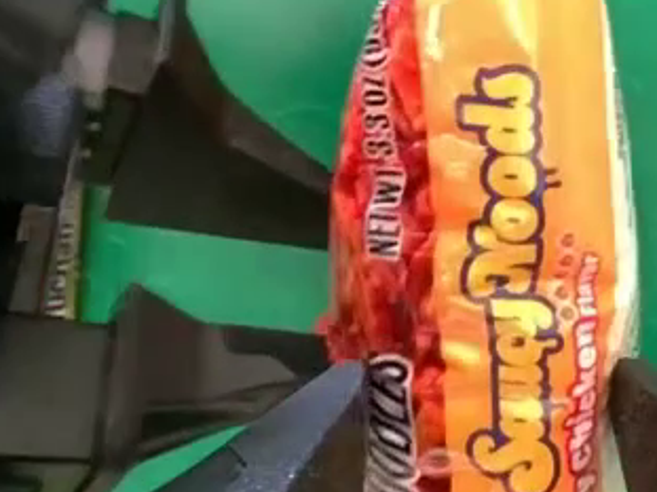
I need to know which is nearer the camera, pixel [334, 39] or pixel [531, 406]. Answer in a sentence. Pixel [531, 406] is closer to the camera.
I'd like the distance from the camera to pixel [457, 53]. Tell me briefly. Roughly 9.2 centimeters from the viewpoint.
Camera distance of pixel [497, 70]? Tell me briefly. Roughly 9.1 centimeters from the viewpoint.
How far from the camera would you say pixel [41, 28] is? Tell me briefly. Close to 9.3 centimeters.
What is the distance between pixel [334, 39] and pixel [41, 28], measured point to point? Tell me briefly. About 13.0 centimeters.
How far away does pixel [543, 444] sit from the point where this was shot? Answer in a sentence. It's roughly 9.0 centimeters from the lens.
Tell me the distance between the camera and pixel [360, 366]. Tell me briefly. Maybe 10.1 centimeters.
